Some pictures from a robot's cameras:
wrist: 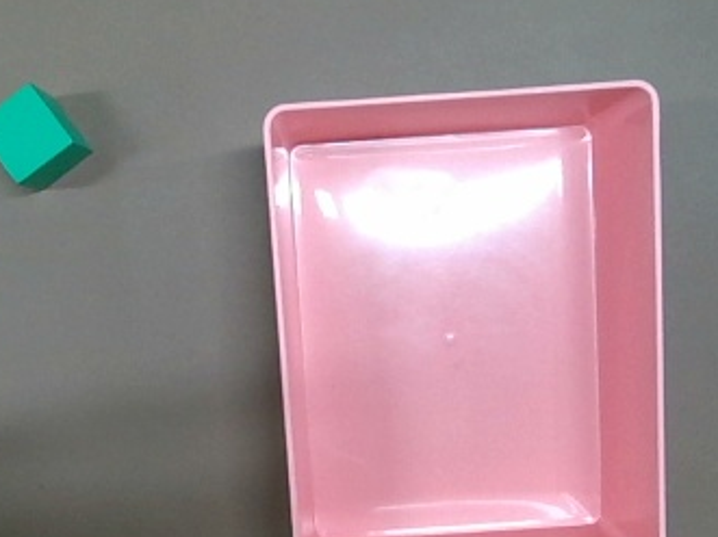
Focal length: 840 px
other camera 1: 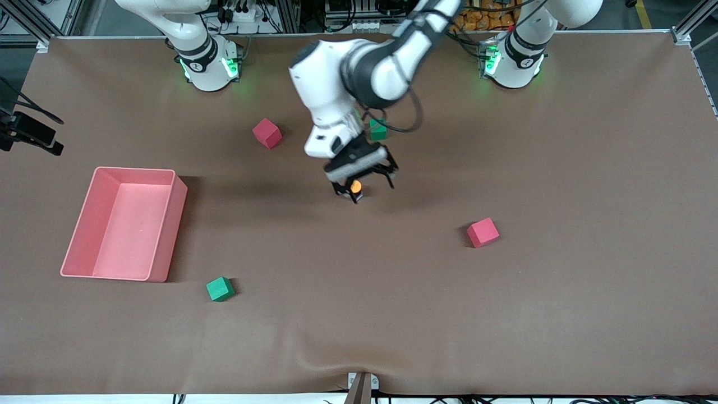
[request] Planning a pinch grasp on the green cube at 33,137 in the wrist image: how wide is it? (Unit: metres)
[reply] 0.054 metres
